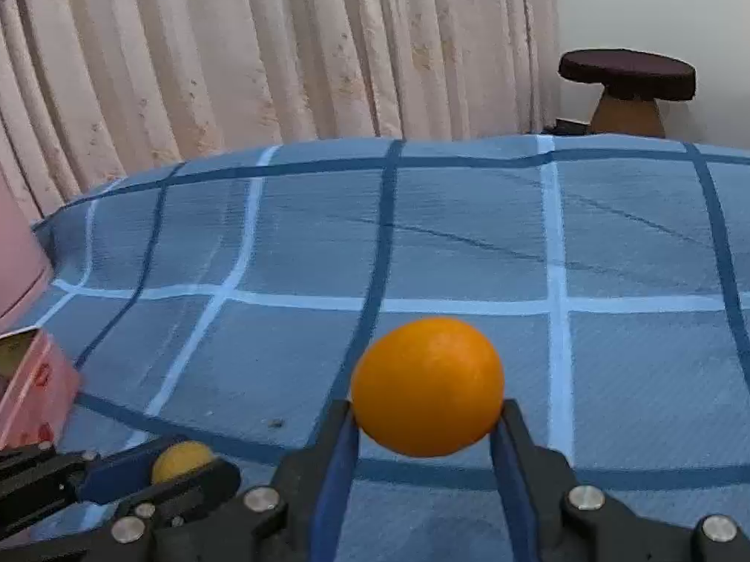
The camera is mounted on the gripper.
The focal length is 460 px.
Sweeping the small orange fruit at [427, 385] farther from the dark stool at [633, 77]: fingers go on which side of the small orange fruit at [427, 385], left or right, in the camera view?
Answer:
right
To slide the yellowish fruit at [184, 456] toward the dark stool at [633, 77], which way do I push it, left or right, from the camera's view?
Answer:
right
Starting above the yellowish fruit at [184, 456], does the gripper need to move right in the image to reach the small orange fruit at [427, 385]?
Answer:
yes
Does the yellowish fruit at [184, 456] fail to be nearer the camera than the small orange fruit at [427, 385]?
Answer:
yes
